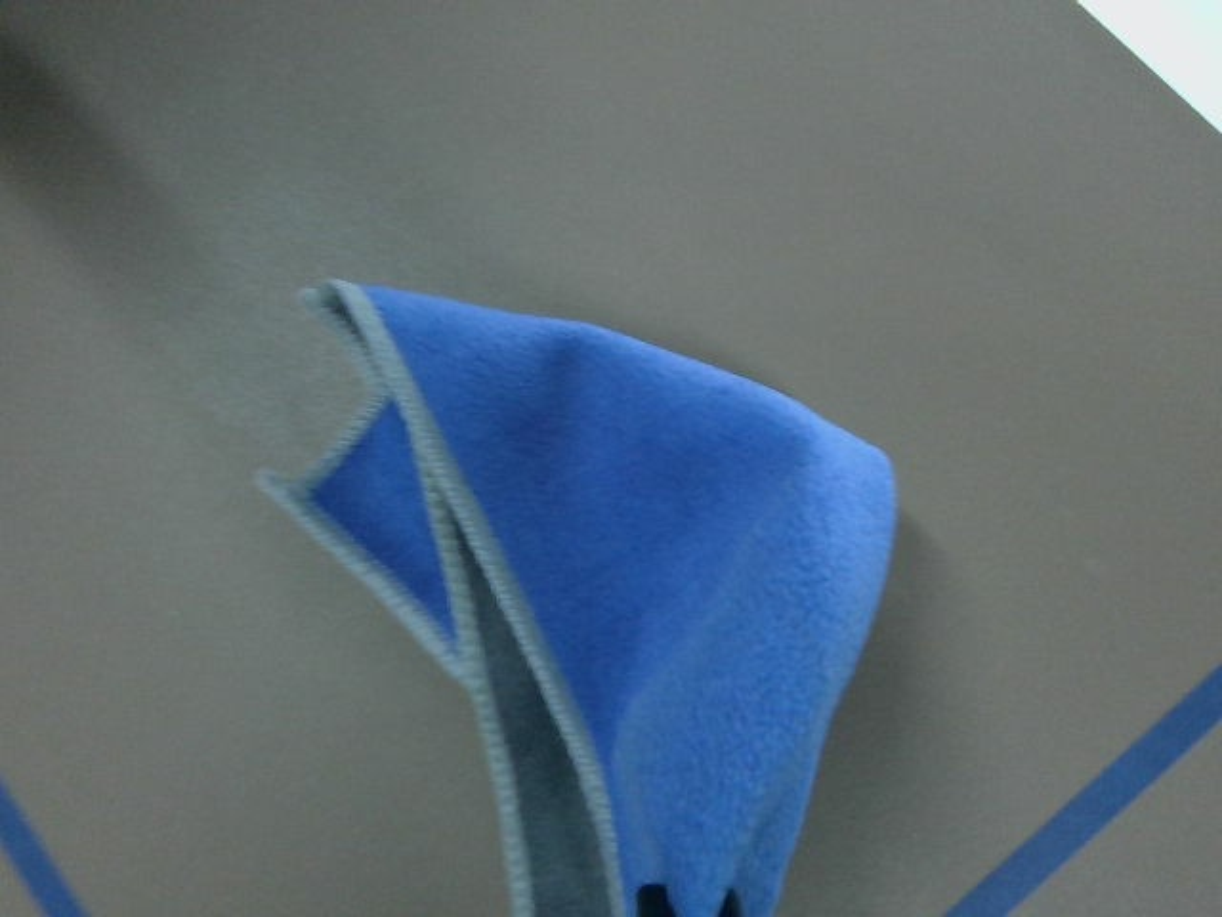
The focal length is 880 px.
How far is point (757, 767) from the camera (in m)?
0.165
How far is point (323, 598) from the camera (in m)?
0.255
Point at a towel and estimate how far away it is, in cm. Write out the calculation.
Position in the image: (617, 533)
Endpoints: (502, 830), (618, 333)
Apparent size = √((618 − 502)² + (830 − 333)²) = 510 px
Physical size ≈ 13.5 cm
Depth = focal length × physical size ÷ apparent size = 880 × 13.5 ÷ 510 = 23.3 cm
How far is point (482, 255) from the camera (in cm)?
27.0
